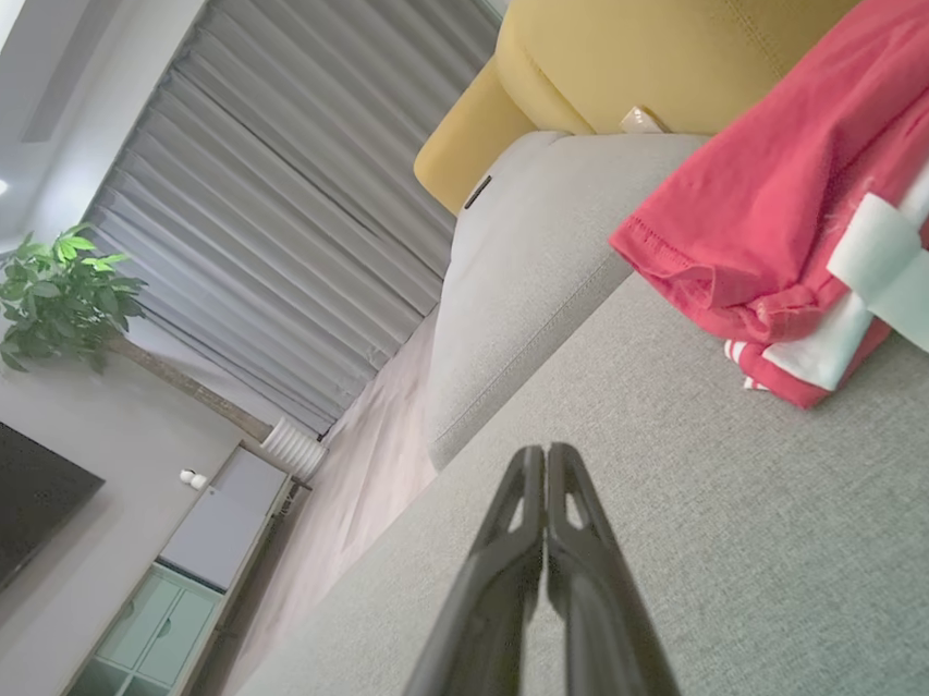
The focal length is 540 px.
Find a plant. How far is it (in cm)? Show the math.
Pixel: (59, 294)
Endpoints: (9, 370), (102, 255)
Span in the image = √((102 - 9)² + (370 - 255)²) = 148 px
Physical span ≈ 78.2 cm
Distance = focal length · physical span / span in the image = 540 · 78.2 / 148 = 285.3 cm
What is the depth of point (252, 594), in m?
2.69
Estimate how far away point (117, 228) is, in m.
3.44
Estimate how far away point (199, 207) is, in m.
3.42
